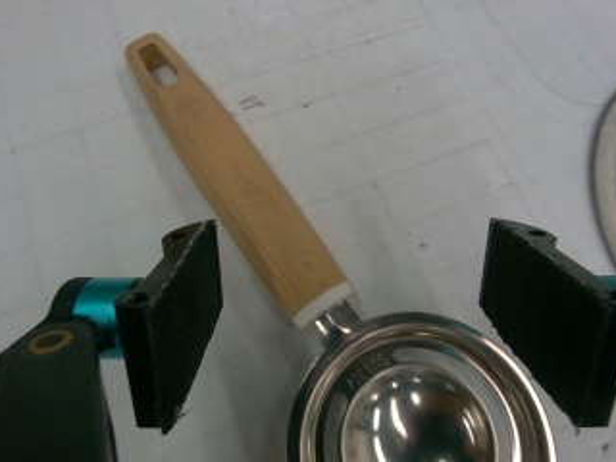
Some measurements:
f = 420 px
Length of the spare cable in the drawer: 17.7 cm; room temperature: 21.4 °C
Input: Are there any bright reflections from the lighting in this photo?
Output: Yes, bright highlights reflect off the shiny rounded metal.
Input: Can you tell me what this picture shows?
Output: A shiny metal kitchen utensil with a wood-look handle lies on a marked white surface between the two black jaws of a gripper.
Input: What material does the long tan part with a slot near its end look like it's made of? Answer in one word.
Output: Wood
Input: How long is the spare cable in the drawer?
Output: 17.7 cm
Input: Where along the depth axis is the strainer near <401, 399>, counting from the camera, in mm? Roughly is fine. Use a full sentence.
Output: From the lens, the strainer near <401, 399> is about 100 mm away.
